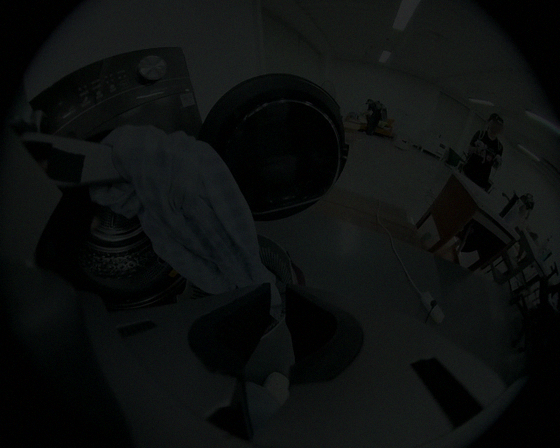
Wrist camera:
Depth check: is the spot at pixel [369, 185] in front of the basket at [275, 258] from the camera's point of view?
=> no
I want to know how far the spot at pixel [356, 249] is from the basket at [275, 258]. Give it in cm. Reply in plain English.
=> That's roughly 47.3 cm.
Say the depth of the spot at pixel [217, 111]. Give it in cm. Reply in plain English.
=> Roughly 21.9 cm from the viewpoint.
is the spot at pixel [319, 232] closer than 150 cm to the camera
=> yes
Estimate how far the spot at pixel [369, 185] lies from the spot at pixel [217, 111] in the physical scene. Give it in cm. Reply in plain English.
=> I get 188.5 cm.
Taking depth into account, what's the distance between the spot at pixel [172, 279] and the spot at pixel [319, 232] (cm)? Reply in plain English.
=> It's about 71.8 cm.
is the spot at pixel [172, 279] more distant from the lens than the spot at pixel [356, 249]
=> no
